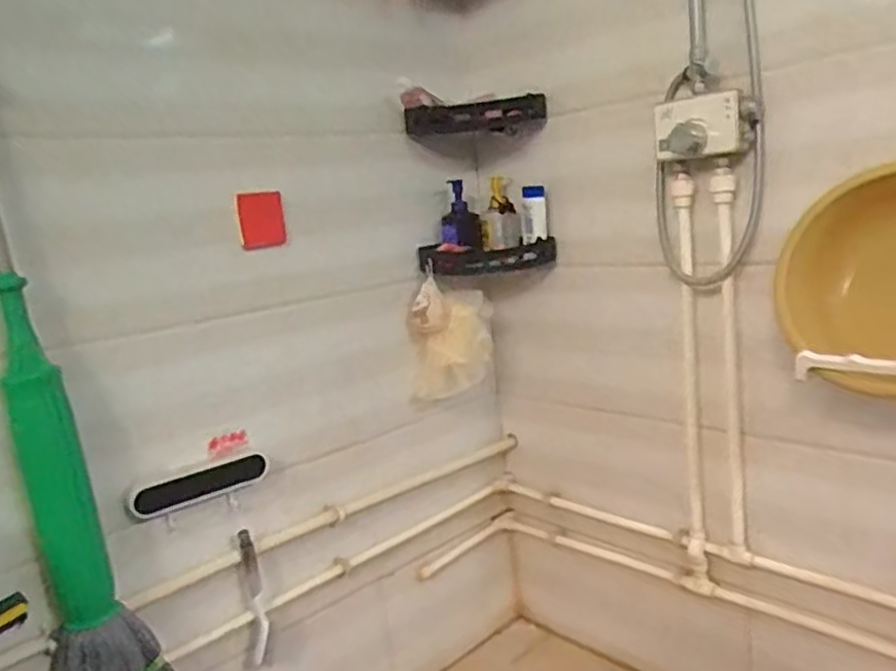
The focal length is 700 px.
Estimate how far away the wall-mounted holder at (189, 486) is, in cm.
114.4
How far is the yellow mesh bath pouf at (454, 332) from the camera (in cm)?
145.4
